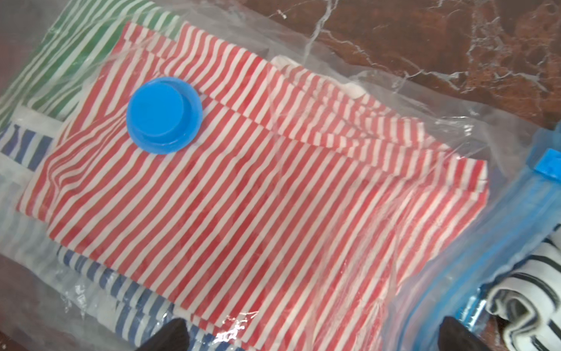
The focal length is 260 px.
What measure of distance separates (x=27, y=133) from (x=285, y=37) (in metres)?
0.23

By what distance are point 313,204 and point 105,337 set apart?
0.555 ft

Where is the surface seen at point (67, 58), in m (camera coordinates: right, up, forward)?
(-0.187, 0.097, 0.257)

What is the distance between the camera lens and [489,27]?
0.24m

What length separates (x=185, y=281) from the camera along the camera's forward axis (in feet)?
0.56

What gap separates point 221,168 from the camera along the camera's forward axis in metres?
0.19

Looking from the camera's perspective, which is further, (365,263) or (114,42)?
(114,42)

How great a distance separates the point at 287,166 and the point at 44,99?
0.715 ft

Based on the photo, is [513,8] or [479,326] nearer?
[479,326]

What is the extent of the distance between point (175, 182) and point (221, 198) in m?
0.03

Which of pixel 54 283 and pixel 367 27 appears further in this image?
pixel 367 27

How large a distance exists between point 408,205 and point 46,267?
0.27m

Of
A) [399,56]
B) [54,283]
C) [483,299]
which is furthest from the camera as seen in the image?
[399,56]

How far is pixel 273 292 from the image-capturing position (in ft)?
0.56

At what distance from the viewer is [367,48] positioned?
0.799 ft

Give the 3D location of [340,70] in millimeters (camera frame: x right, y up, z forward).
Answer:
(58, 92, 239)

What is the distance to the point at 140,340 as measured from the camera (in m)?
0.18

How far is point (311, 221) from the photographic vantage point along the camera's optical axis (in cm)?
18.2

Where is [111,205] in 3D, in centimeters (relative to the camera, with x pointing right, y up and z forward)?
(-11.3, -1.9, 18.8)

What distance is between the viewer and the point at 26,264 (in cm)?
20.8

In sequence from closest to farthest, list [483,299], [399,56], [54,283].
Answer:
[483,299] < [54,283] < [399,56]

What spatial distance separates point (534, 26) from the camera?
9.44 inches

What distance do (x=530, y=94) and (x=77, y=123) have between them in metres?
0.40
